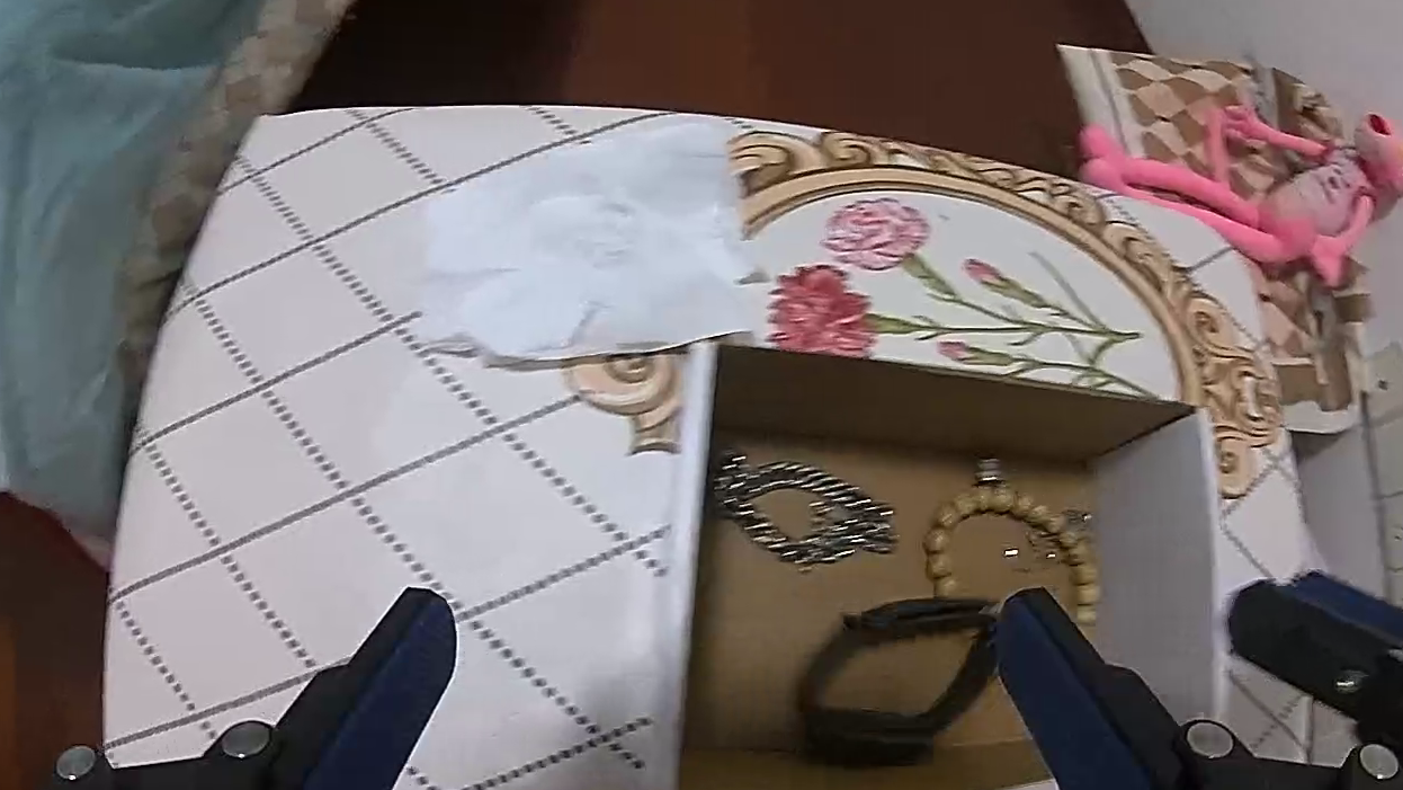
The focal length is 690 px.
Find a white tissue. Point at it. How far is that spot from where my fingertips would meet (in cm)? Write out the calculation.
Where the fingertips would meet: pixel (721, 576), depth: about 13.1 cm
White tissue: pixel (595, 248), depth: about 26.1 cm
Forward = object depth - fingertip depth = 26.1 - 13.1 = 13.0 cm
Right of the fingertips: about -4.9 cm
Down from the fingertips: about -9.2 cm
Distance = sqrt(forward^2 + right^2 + down^2) = sqrt(13.0^2 + (-4.9)^2 + (-9.2)^2) = 16.7 cm
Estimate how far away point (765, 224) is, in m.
0.284
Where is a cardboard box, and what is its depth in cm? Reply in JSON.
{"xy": [901, 431], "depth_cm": 23.7}
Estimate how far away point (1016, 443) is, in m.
0.244
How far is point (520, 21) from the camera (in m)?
0.892
